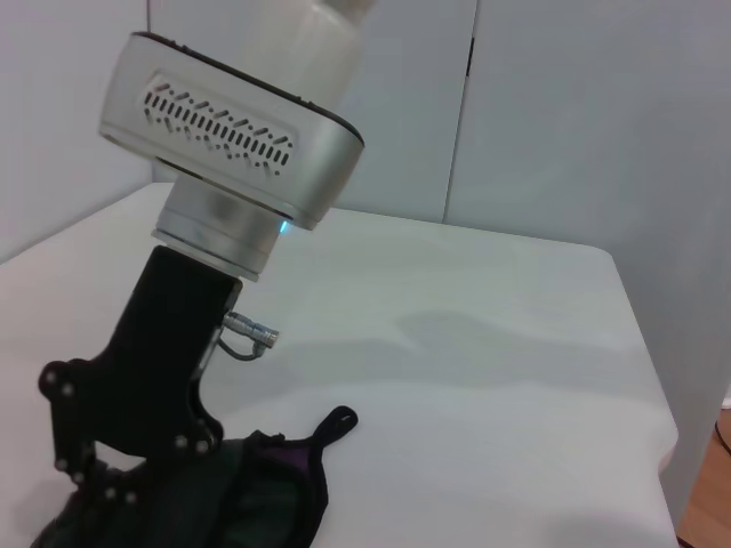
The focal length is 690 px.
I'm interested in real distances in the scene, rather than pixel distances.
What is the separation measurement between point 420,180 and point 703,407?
0.470 m

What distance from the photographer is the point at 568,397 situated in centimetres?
54.4

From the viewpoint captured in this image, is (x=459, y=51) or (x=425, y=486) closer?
(x=425, y=486)

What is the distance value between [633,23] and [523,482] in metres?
0.525

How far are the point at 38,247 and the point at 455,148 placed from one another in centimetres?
47.3

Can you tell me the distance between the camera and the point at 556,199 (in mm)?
838

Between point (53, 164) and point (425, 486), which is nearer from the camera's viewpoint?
point (425, 486)

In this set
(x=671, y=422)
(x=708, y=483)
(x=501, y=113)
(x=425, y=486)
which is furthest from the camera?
(x=708, y=483)

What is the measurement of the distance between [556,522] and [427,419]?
0.115 m

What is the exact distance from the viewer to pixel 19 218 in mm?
677

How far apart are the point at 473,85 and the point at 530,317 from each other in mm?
293

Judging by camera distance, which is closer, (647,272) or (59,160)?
(59,160)

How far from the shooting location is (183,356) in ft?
1.060

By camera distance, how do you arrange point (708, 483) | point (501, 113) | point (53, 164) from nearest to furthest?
point (53, 164) < point (501, 113) < point (708, 483)

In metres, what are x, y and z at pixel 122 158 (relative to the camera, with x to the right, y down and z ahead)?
(-0.283, -0.143, 0.843)

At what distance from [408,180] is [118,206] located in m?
0.351

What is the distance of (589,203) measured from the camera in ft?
2.729

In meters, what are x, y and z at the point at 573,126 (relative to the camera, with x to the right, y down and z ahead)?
(0.245, -0.172, 0.796)

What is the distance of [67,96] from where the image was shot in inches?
28.26

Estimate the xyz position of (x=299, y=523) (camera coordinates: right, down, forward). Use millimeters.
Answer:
(-32, 136, 387)

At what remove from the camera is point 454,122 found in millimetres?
823

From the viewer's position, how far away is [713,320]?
85.6cm

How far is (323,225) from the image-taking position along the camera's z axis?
843mm
